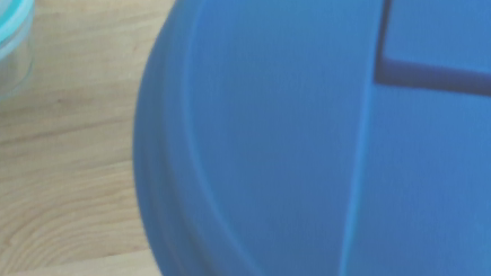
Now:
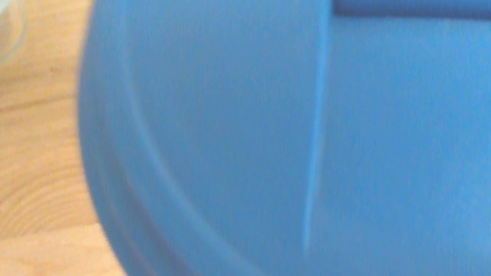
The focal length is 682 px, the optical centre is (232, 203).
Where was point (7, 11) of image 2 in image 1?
[18, 48]
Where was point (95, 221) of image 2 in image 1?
[107, 254]
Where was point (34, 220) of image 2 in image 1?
[46, 253]
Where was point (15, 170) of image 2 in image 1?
[25, 203]
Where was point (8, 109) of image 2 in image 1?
[16, 141]
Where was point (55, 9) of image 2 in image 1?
[61, 39]
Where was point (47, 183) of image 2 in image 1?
[58, 215]
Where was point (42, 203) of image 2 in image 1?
[53, 236]
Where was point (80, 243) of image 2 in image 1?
out of view
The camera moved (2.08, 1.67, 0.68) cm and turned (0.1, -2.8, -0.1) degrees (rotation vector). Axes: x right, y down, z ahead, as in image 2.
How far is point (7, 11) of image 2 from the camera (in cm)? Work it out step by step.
In image 1: (18, 48)
Lens distortion: small
Without the rotation = (18, 48) rotated by (-0.1, 2.8, 0.1) degrees = (54, 51)
Parallax in x = 54 - 7 = 47 px
Pixels from centre = 54 - 232 = -178 px
Depth = (focal length · move right - pixels from centre · move ahead) / parallax = (682 · 2.08 - (-178) · 0.68) / 47 = (1418.56 - (-121.04)) / 47 = 1539.6 / 47 = 32.8 cm
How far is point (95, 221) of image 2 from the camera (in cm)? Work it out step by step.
In image 1: (107, 254)
Lens distortion: small
Without the rotation = (107, 254) rotated by (-0.1, 2.8, 0.1) degrees = (141, 255)
Parallax in x = 141 - 95 = 46 px
Pixels from centre = 141 - 232 = -91 px
Depth = (focal length · move right - pixels from centre · move ahead) / parallax = (682 · 2.08 - (-91) · 0.68) / 46 = (1418.56 - (-61.88)) / 46 = 1480.44 / 46 = 32.2 cm
